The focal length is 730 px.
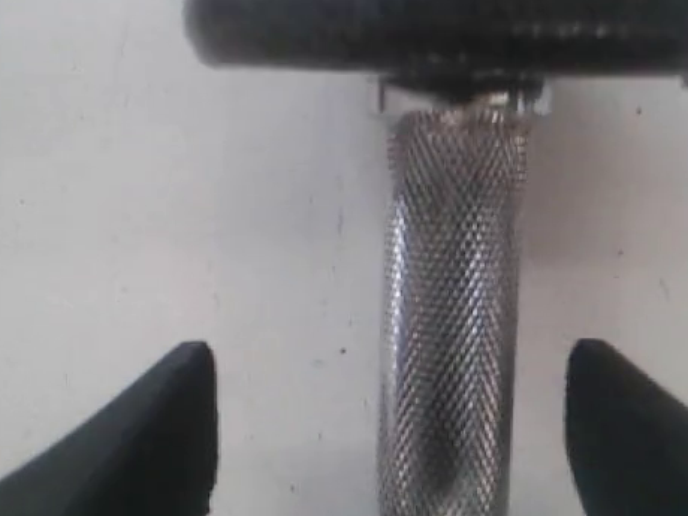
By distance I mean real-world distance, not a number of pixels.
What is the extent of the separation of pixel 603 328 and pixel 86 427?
119mm

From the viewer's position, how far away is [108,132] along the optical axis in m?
0.18

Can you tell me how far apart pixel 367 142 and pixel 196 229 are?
0.05 meters

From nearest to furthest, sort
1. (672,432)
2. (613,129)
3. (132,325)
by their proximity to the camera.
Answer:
(672,432), (613,129), (132,325)

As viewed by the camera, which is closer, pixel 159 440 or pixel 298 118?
pixel 159 440

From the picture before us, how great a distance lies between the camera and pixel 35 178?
191 mm

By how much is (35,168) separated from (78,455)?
0.404ft

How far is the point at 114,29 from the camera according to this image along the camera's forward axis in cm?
17.7

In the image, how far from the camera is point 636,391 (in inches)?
3.80

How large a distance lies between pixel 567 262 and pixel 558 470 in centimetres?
5.1

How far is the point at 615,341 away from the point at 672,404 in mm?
78

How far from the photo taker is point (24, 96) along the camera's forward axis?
0.605ft

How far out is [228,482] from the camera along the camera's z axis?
7.95 inches

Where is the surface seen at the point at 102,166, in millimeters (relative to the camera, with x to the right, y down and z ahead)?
(-60, -23, 186)

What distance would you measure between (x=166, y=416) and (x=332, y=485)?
0.371ft

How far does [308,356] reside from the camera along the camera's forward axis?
0.19 metres

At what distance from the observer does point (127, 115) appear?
0.18 meters

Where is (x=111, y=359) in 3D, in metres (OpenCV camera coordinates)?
(-0.061, 0.026, 0.200)

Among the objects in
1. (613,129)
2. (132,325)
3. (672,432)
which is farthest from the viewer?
(132,325)

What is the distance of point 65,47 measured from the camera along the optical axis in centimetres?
18.0

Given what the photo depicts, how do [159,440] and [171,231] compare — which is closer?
[159,440]

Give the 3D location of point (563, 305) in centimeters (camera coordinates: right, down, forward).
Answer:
(5.1, 1.1, 17.1)

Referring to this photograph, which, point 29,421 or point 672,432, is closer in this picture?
point 672,432
